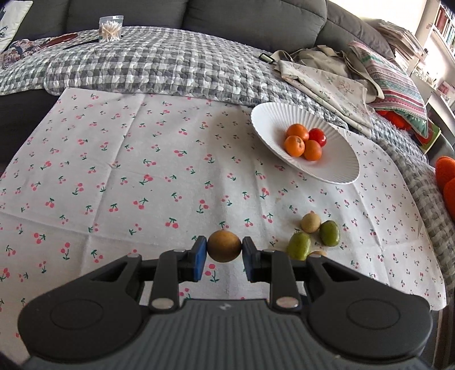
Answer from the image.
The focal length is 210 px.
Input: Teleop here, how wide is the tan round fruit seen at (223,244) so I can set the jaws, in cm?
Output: approx. 2.4 centimetres
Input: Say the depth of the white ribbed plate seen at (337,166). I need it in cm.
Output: approx. 33.7 centimetres
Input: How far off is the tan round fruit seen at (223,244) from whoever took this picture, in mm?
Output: approx. 142 millimetres
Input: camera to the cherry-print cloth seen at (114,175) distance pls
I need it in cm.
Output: approx. 24.2 centimetres
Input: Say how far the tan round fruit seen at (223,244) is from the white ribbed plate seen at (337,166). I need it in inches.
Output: approx. 11.5 inches
